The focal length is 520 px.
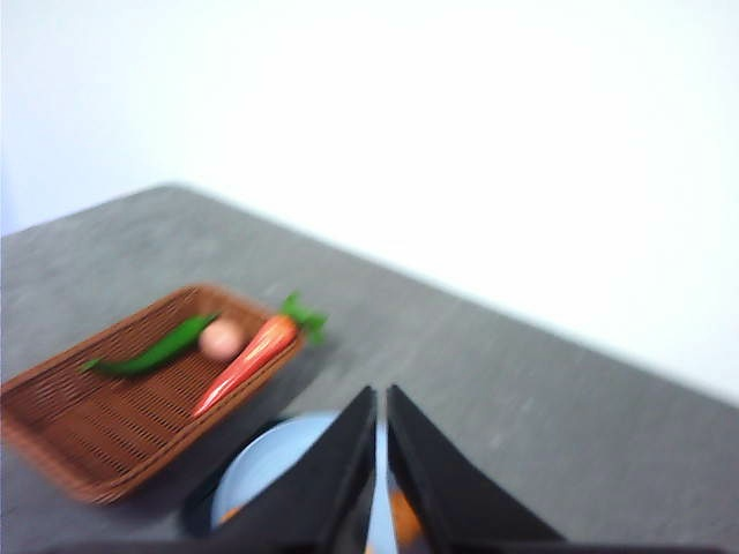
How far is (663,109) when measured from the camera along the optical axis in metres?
0.635

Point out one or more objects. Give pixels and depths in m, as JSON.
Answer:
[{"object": "plate", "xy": [271, 463], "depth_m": 0.533}]

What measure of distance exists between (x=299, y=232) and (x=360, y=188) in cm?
17.2

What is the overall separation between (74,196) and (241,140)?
0.578m

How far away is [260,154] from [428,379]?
54.1 centimetres

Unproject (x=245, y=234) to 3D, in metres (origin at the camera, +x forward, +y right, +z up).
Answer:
(0.969, -0.248, 0.076)

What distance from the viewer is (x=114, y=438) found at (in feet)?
1.771

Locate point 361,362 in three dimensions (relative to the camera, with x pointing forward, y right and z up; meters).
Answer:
(0.706, -0.023, -0.119)

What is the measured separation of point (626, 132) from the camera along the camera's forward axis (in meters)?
0.666

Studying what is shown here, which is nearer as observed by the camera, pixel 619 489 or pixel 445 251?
pixel 619 489

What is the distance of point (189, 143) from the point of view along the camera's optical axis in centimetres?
104.4

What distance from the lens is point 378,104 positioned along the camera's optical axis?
2.677 feet

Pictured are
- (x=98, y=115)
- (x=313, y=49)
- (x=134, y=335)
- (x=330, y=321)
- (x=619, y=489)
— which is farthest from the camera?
(x=98, y=115)

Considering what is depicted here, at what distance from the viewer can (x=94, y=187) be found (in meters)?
1.237

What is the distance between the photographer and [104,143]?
1154 millimetres

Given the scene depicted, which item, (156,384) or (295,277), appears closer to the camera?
(156,384)

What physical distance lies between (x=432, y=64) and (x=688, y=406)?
1.953 feet

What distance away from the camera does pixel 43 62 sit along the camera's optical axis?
112.6 centimetres
